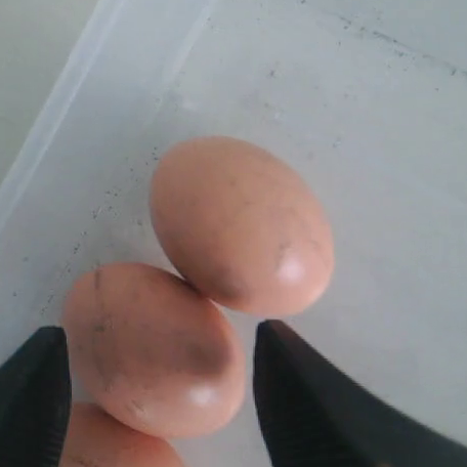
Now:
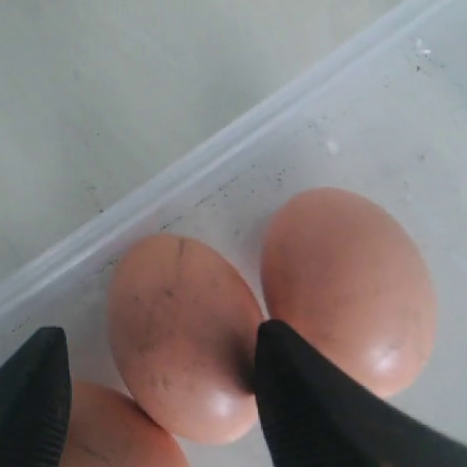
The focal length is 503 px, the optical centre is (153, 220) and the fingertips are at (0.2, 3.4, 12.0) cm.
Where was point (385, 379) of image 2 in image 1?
[300, 287]
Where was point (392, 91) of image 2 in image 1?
[220, 28]
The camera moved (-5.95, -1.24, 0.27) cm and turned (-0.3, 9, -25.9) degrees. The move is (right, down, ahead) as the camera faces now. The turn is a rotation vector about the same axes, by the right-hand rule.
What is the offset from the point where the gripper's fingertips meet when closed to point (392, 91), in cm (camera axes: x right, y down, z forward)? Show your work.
Match in image 1: (220, 28)
Lens distortion: small
Corrected for the turn = (220, 28) rotated by (0.3, -9, 25.9) degrees = (219, 59)
Shift in x = 219 - 392 = -173 px
Pixels from centre = 219 - 153 = 66 px
Depth = (focal length * move right - pixels from centre * move ahead) / shift = (503 * (-5.95) - 66 * 0.27) / (-173) = (-2992.85 - 17.82) / (-173) = -3010.67 / (-173) = 17.4 cm
Right of the camera = (x - centre x) * depth / focal length = (392 - 153) * 17.4 / 503 = 8.3 cm
Down from the camera = (y - centre y) * depth / focal length = (91 - 220) * 17.4 / 503 = -4.5 cm
From the fingertips = (right, down, depth) - fingertips = (8.3, -4.5, 17.4) - (0.2, 3.4, 12.0) = (8.1, -7.9, 5.4) cm
Between the fingers? no
